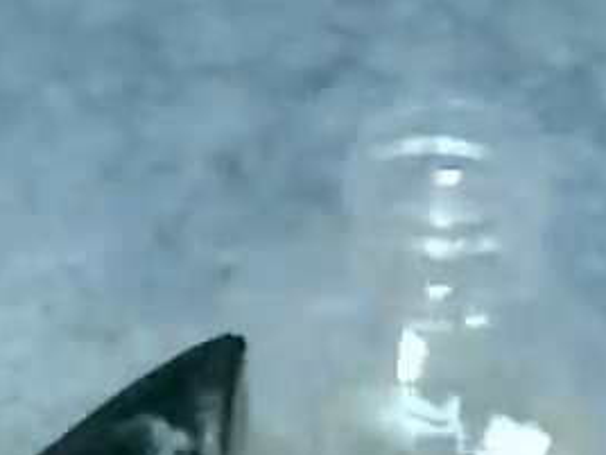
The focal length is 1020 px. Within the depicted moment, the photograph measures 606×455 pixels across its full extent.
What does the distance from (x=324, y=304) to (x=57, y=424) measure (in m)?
0.044

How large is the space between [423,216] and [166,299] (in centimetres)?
3.5

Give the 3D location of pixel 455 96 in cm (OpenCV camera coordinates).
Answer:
(1.7, -1.4, 11.1)

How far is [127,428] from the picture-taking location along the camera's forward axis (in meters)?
0.104

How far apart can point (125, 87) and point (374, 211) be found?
3.2 cm

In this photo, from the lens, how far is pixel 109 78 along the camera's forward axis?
11.5cm

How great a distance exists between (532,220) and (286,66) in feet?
0.109

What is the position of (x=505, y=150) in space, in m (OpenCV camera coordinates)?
(0.023, -0.009, 0.113)

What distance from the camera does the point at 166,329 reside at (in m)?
0.131

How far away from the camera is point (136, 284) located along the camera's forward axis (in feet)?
0.420

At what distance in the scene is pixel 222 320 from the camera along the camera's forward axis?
0.422ft

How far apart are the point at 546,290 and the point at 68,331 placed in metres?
0.060

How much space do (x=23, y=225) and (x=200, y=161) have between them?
0.024 metres

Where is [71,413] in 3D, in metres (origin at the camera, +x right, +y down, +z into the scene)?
(-0.031, 0.025, 0.139)

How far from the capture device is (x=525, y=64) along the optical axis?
10.8cm

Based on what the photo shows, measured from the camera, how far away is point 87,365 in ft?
0.444

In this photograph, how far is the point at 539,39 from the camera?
10.6 centimetres

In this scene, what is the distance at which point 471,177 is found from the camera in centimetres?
11.5
